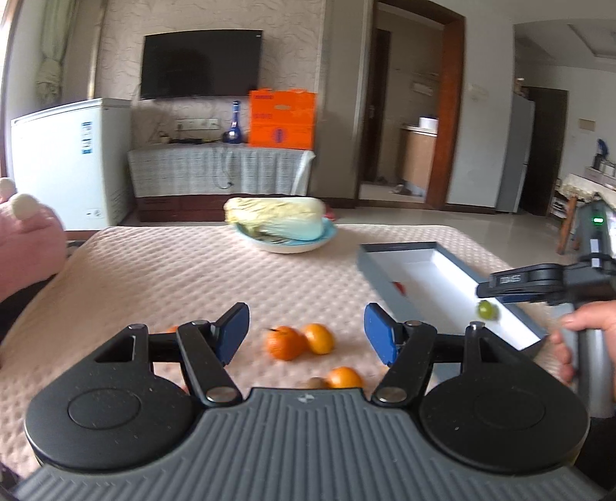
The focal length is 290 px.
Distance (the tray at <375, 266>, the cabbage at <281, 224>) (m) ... 0.21
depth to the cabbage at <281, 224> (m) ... 0.55
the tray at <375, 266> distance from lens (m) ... 0.42
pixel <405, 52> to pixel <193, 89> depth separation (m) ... 1.22
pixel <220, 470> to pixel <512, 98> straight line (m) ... 3.60
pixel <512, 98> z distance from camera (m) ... 2.28
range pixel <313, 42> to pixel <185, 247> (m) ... 2.08
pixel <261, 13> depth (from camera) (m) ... 1.68
